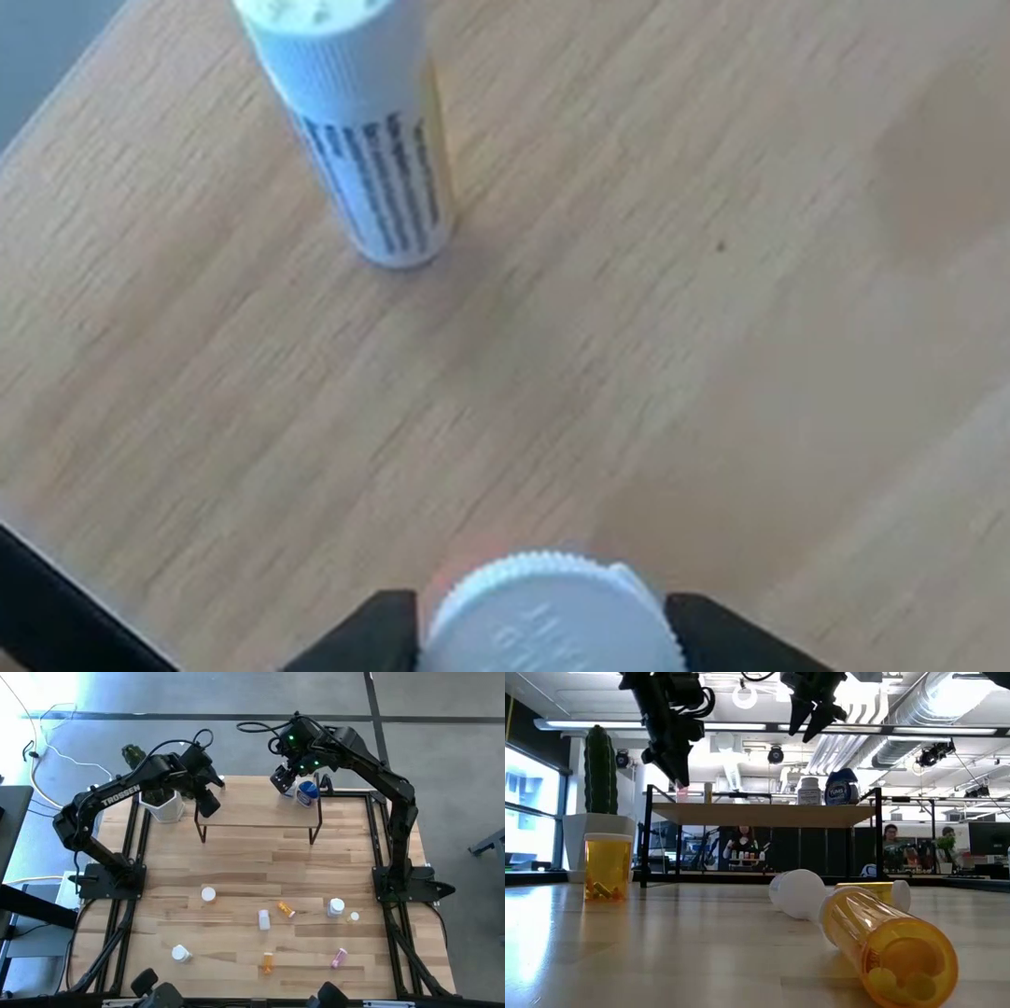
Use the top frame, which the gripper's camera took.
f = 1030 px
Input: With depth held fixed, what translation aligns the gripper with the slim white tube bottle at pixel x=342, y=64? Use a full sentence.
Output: In the plane perpendicular to the gripper's axis, the tool must move to align with the slim white tube bottle at pixel x=342, y=64 by 2.2 cm left and 5.8 cm up.
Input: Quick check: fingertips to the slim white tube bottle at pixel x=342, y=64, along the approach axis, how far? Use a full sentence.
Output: Along the tool axis, the slim white tube bottle at pixel x=342, y=64 sits beyond the tool tip by 1.0 cm.
